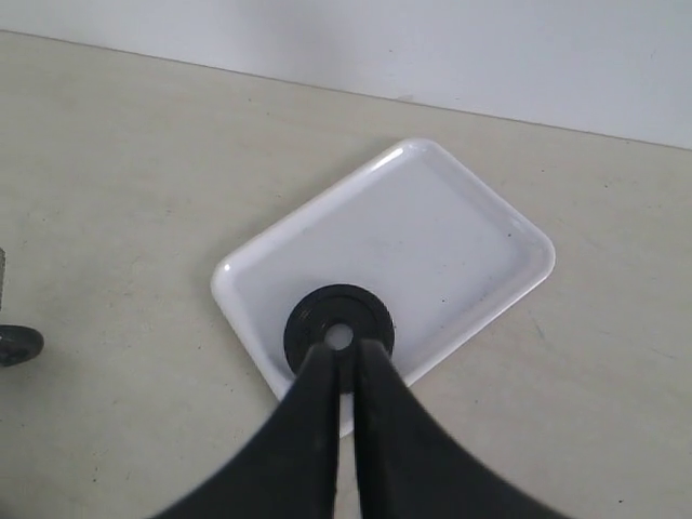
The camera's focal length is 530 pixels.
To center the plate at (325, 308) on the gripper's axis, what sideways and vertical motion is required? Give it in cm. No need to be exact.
1 cm left, 15 cm down.
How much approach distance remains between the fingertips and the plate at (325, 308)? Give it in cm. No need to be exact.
Roughly 31 cm.
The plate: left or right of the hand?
Left.
